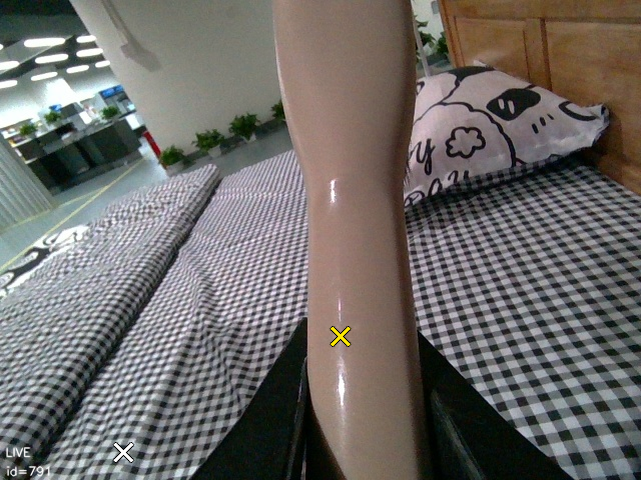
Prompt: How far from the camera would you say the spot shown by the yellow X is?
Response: 0.078 m

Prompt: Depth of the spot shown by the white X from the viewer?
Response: 0.558 m

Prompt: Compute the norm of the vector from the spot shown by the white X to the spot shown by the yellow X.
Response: 0.622 m

